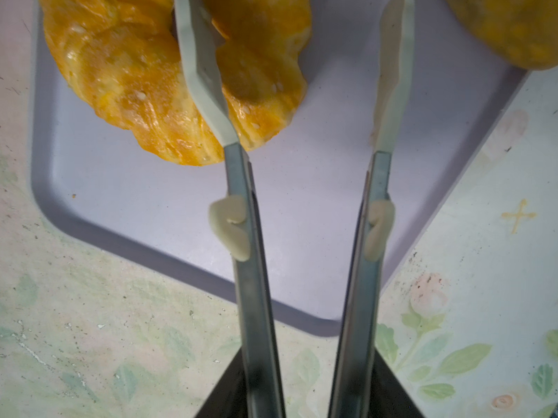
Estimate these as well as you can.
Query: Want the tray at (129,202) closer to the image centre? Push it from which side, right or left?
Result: left
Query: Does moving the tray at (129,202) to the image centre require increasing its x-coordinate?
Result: yes
